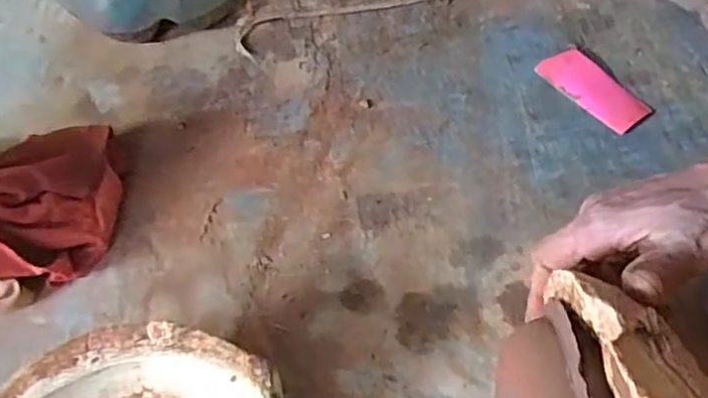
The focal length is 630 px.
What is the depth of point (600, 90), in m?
0.594
